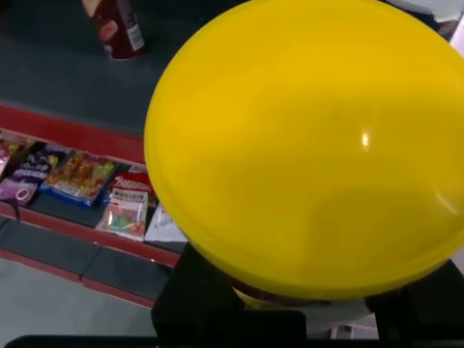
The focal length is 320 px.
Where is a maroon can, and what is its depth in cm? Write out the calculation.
Location: (126, 33)
Endpoints: (98, 32), (135, 17)
Apparent span = sqrt((135 - 98)^2 + (32 - 17)^2) = 40 px
Actual span: about 6.1 cm
Distance from the camera = focal length * actual span / apparent span = 320 * 6.1 / 40 = 48.8 cm
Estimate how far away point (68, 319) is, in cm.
114.0
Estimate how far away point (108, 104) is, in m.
0.458
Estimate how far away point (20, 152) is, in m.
0.906
